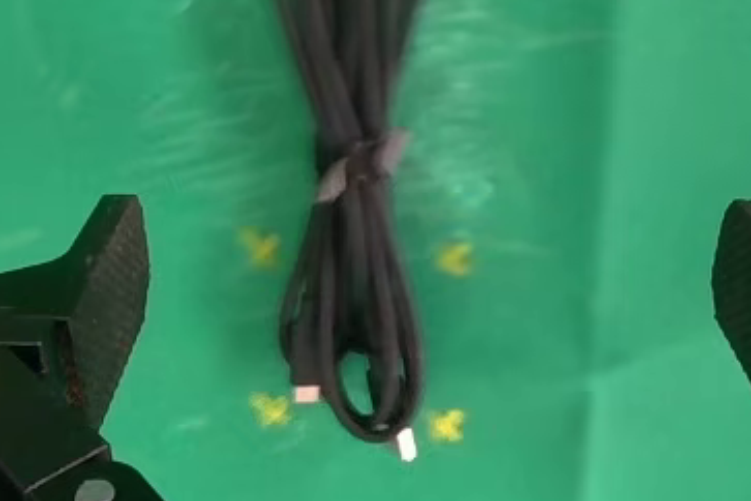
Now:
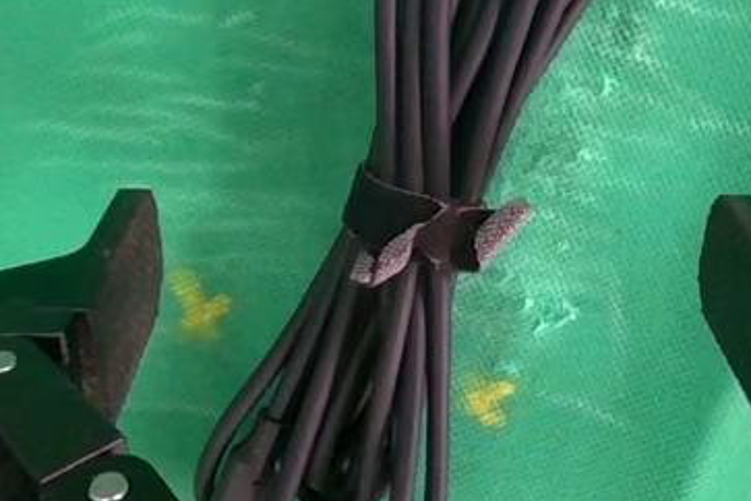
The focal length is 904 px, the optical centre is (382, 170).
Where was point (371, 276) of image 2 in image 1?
[327, 195]
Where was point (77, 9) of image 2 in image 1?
[131, 87]
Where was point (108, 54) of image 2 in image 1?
[157, 109]
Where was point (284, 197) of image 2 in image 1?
[283, 169]
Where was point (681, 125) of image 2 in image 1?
[518, 54]
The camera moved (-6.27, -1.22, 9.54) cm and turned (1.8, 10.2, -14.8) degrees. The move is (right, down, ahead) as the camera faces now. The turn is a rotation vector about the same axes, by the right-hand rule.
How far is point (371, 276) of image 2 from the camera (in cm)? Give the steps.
Same point in image 1: (327, 195)
Lens distortion: small
Without the rotation = (327, 195) rotated by (-1.8, -10.2, 14.8) degrees = (155, 188)
Parallax in x = 155 - 371 = -216 px
Pixels from centre = 155 - 382 = -227 px
Depth = (focal length × move right - pixels from centre × move ahead) / parallax = (904 × (-6.27) - (-227) × 9.54) / (-216) = (-5668.08 - (-2165.58)) / (-216) = -3502.5 / (-216) = 16.2 cm
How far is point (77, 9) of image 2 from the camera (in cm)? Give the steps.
Same point in image 1: (131, 87)
Lens distortion: small
Without the rotation = (131, 87) rotated by (-1.8, -10.2, 14.8) degrees = (-22, 24)
Parallax in x = -22 - 77 = -99 px
Pixels from centre = -22 - 382 = -404 px
Depth = (focal length × move right - pixels from centre × move ahead) / parallax = (904 × (-6.27) - (-404) × 9.54) / (-99) = (-5668.08 - (-3854.16)) / (-99) = -1813.92 / (-99) = 18.3 cm
